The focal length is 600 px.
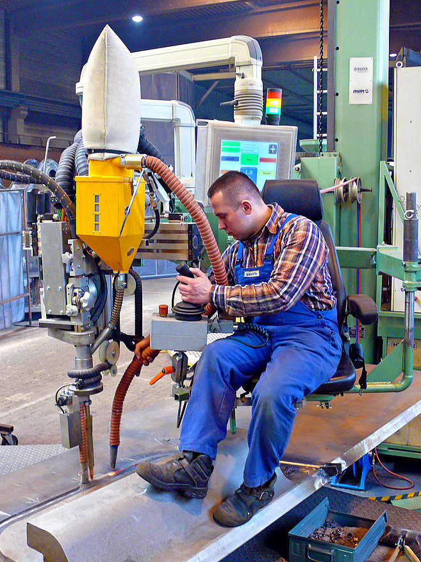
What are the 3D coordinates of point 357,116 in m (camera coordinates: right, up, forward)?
(0.97, 1.08, 3.95)

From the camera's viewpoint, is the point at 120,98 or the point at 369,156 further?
the point at 369,156

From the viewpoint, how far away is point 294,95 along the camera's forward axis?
18.8 metres

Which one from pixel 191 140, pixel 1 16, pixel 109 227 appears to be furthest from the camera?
pixel 1 16

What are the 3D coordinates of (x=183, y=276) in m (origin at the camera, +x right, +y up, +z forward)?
(-0.10, 0.02, 2.25)

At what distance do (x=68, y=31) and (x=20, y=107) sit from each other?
8.18ft

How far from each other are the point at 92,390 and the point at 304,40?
1235 cm

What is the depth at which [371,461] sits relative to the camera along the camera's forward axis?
382cm

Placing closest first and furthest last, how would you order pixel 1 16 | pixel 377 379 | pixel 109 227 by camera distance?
1. pixel 109 227
2. pixel 377 379
3. pixel 1 16

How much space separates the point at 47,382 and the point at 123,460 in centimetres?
314

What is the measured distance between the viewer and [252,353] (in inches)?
94.4

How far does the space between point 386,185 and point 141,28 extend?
1061cm

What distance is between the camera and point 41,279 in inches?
84.6

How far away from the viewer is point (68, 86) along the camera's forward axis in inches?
566

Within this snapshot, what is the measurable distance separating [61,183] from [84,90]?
438 mm

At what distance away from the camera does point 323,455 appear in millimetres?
2618

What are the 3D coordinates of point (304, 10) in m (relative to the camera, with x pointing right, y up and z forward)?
(1.70, 4.91, 11.00)

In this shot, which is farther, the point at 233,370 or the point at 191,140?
the point at 191,140

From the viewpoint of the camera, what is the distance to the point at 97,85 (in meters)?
1.99

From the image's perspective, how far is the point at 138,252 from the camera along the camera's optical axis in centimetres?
235

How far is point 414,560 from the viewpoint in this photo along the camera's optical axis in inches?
102

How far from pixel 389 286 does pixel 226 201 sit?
2.01 meters

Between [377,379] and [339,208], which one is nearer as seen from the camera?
[377,379]
